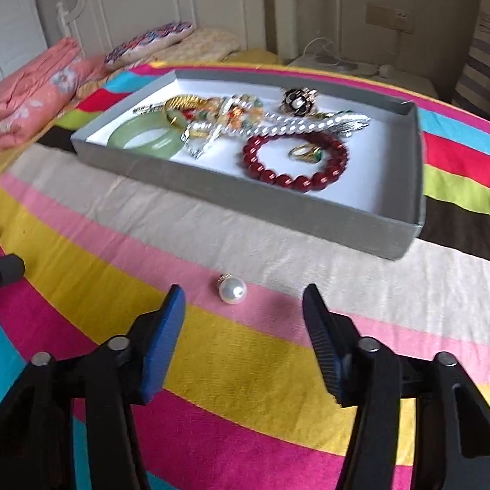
Query: Which one is more in the foreground, the round white pearl earring or the striped blanket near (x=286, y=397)?
Result: The striped blanket
Query: distance camera the shallow grey cardboard tray
Result: 5 in
